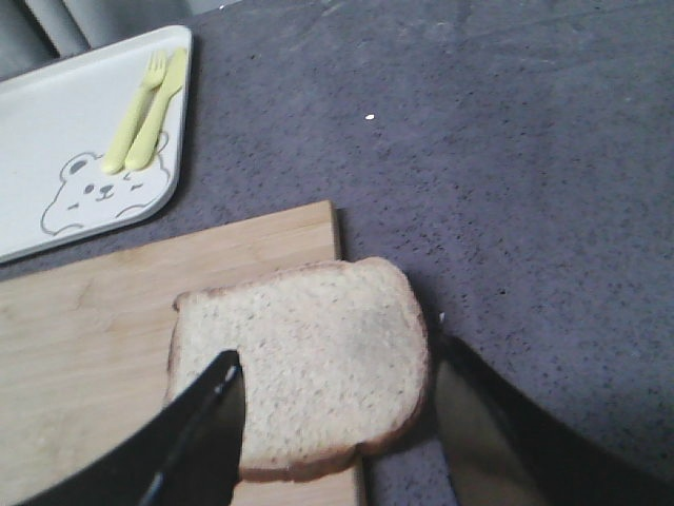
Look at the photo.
teleop check: sideways distance from claw to the bread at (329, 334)? Answer: 6 mm left
How far ahead of the fingertips is the bread, measured along the gripper's pointing direction? Answer: 132 mm
